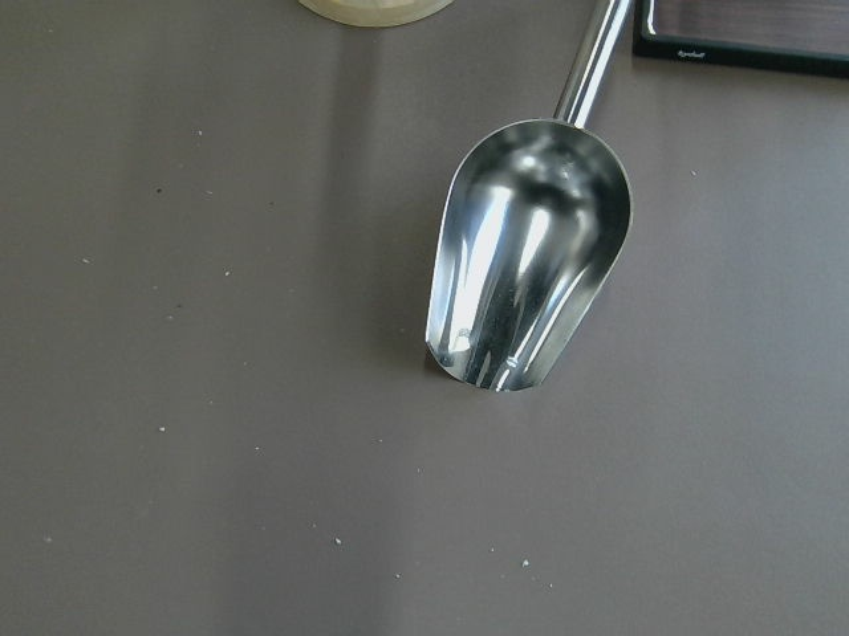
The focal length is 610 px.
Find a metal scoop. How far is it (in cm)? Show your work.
Position in the image: (537, 208)
Edges: (461, 162), (629, 218)
Apparent size = √((629 − 461)² + (218 − 162)²) = 177 px
Actual size ≈ 9.4 cm
Depth = focal length × actual size ÷ apparent size = 610 × 9.4 ÷ 177 = 32.4 cm
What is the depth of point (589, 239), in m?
0.335
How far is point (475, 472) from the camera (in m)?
0.343
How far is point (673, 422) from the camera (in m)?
0.346
